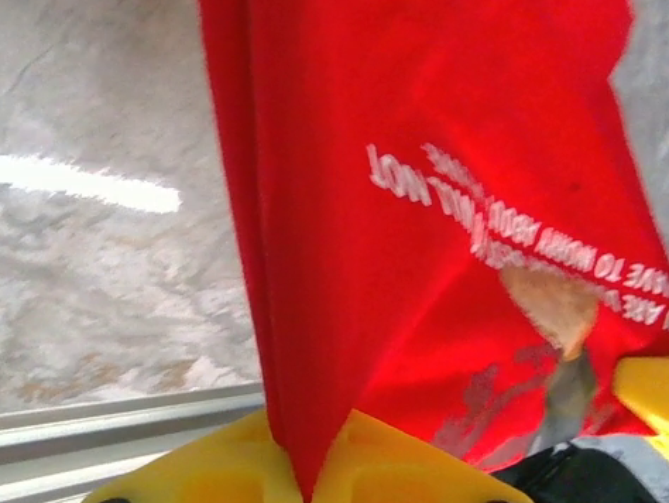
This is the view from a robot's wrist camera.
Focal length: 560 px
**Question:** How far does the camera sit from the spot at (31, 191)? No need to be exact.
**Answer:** About 6 inches from the camera.

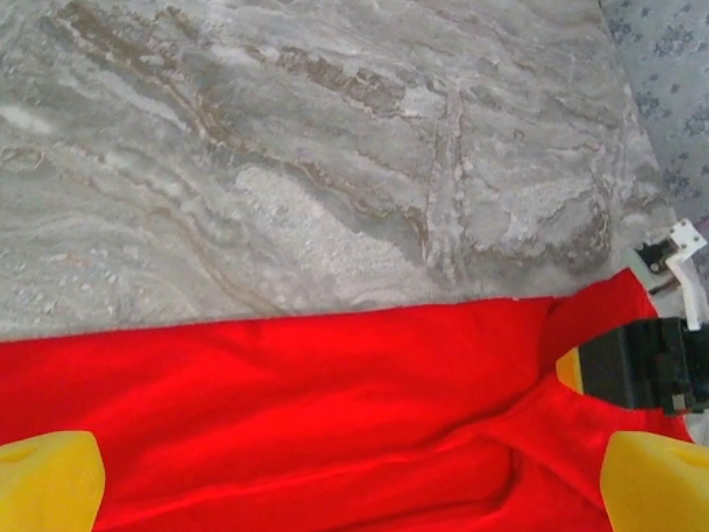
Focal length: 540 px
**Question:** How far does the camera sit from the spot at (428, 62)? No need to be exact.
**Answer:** About 20 inches from the camera.

